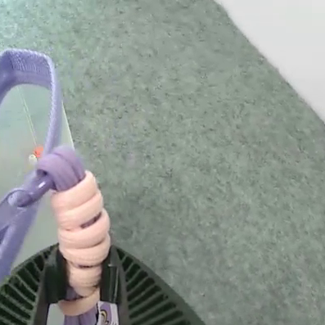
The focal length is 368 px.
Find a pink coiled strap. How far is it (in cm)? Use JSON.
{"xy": [79, 216], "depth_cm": 10.9}
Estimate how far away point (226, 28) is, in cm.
47.9
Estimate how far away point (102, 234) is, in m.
0.113
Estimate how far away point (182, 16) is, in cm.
47.3
